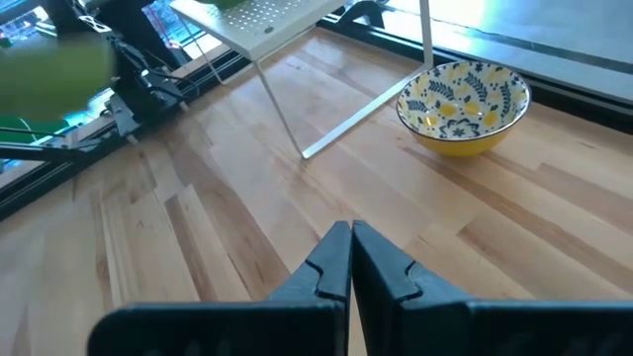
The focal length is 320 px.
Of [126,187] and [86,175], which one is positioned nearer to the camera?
[126,187]

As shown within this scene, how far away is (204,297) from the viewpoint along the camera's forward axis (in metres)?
0.319

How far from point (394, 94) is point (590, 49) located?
1461 millimetres

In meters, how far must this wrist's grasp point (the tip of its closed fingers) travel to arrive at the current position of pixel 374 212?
0.218

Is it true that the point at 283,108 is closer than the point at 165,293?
No

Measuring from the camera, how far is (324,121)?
443 millimetres

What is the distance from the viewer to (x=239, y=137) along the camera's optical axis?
47.8cm

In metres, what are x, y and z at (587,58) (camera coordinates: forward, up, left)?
(1.320, 0.499, -1.096)

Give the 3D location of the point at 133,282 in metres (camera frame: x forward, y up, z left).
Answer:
(0.359, -0.116, 0.214)

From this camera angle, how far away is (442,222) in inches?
11.54

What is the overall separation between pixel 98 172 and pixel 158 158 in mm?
125

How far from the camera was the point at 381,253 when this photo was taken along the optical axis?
79 mm

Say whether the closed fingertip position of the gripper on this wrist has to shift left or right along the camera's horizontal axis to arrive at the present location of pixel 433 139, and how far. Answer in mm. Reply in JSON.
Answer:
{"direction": "right", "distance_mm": 89}

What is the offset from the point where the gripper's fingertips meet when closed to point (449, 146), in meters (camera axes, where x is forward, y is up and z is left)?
(0.180, 0.048, -0.104)

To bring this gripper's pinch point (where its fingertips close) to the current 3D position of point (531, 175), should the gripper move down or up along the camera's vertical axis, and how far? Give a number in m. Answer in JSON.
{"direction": "up", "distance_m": 0.022}

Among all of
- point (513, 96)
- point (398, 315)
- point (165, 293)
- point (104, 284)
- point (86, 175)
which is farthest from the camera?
point (86, 175)

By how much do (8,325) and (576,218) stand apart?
0.601 metres

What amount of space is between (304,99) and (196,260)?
0.912ft

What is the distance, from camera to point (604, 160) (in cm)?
28.3

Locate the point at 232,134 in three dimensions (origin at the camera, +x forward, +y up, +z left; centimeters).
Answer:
(49.0, 6.7, 13.7)

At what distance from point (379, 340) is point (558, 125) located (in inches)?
13.71

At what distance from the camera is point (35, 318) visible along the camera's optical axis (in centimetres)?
36.8

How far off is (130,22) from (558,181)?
1053mm

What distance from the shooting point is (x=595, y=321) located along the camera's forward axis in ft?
0.114

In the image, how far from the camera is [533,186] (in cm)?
28.8

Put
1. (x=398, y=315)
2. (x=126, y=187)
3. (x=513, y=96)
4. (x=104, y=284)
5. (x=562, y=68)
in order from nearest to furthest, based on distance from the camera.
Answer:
(x=398, y=315) → (x=513, y=96) → (x=104, y=284) → (x=126, y=187) → (x=562, y=68)

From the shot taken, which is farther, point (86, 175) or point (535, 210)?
point (86, 175)
